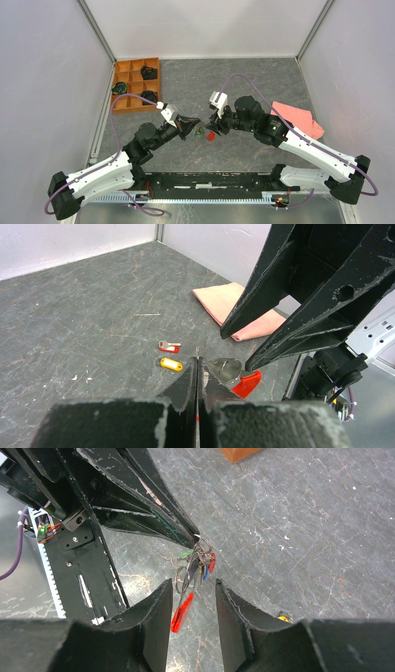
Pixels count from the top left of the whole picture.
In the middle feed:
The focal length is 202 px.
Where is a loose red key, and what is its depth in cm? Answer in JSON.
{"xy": [168, 346], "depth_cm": 47.3}
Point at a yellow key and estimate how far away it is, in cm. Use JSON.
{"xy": [171, 364], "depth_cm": 43.8}
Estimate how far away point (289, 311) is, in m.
0.729
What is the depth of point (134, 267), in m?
0.673
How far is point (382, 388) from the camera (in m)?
0.561
